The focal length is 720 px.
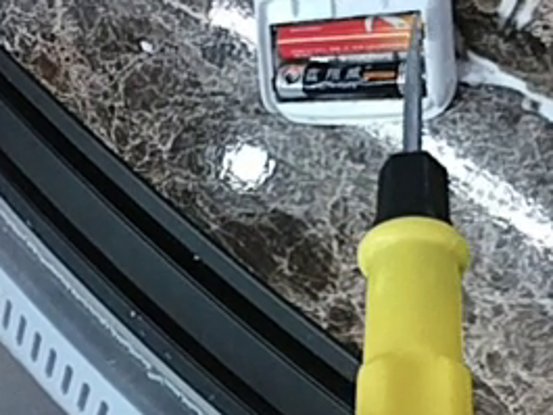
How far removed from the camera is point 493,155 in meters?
0.18

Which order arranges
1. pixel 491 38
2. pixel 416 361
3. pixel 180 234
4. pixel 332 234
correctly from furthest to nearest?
pixel 180 234, pixel 332 234, pixel 491 38, pixel 416 361

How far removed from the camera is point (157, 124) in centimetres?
24.1

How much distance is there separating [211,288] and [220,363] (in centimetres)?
2.9

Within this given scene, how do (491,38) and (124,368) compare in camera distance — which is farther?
(124,368)

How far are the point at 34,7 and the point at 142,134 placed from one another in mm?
75

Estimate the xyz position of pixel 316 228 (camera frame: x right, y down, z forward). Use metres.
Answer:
(0.012, 0.006, 0.215)

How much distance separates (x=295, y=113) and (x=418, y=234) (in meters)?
0.09

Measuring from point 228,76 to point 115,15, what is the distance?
0.177 feet

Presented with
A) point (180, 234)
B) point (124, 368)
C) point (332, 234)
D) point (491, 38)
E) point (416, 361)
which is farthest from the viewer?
point (124, 368)

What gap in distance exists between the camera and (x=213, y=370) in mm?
254

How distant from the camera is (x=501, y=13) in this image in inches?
6.70

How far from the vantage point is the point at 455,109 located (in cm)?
18.3

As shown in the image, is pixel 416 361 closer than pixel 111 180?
Yes

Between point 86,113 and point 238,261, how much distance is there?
0.267 ft

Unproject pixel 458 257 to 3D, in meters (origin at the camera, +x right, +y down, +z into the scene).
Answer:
(0.029, 0.008, 0.114)

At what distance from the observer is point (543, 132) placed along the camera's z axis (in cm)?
17.2

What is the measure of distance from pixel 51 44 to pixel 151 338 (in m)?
0.12

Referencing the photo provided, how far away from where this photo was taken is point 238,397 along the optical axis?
0.25 meters

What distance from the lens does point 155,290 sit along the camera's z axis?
0.26 m

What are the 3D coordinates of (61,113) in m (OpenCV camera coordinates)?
(-0.084, -0.034, 0.267)

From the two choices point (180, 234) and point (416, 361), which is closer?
point (416, 361)

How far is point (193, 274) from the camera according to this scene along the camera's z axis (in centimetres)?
24.8
